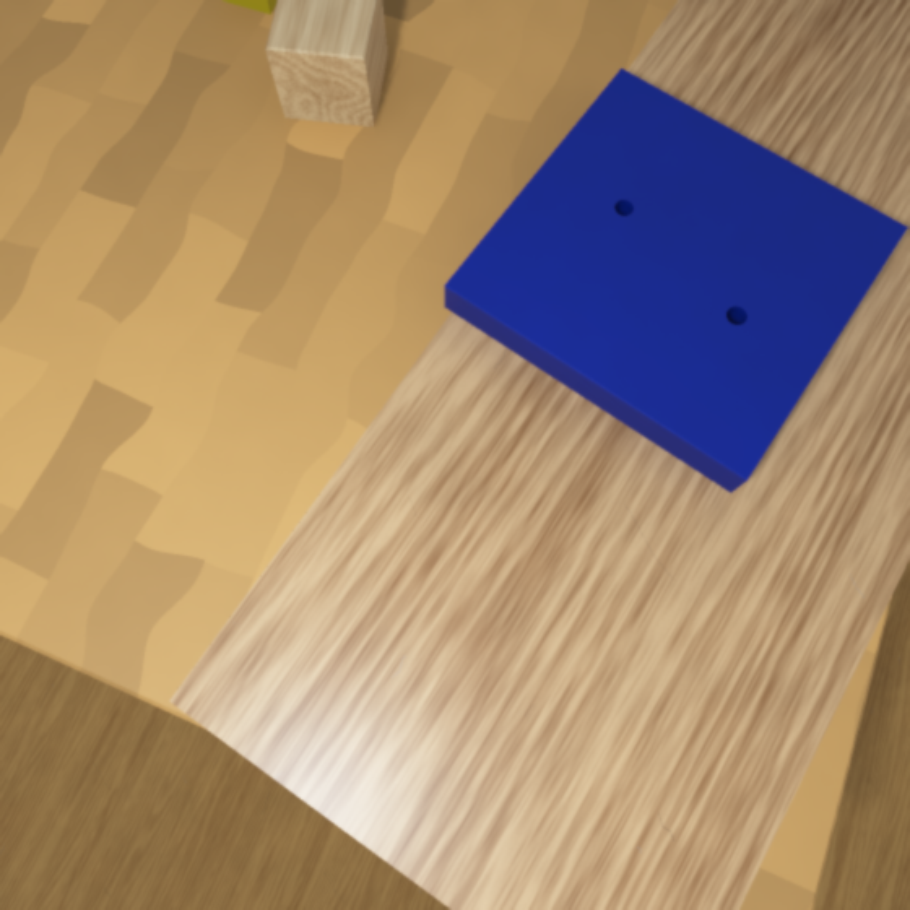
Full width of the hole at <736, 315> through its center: 0.4 inches
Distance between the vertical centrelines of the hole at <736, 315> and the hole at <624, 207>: 3.2 inches
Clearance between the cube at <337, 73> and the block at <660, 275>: 3.9 inches
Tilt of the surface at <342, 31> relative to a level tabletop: 0°
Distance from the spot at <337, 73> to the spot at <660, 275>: 7.8 inches
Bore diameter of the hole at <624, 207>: 0.4 inches
